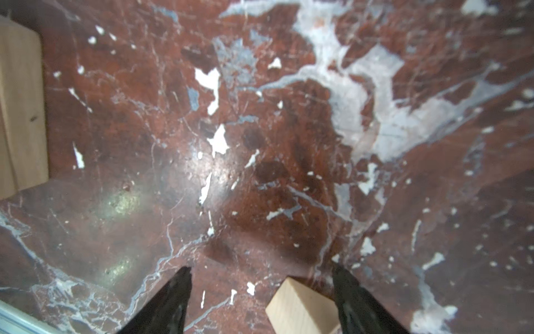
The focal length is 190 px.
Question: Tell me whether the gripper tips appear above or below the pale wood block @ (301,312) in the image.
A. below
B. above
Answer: B.

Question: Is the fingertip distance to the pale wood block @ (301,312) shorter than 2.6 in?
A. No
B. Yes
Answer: B.

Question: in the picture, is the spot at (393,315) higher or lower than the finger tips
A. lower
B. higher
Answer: A.

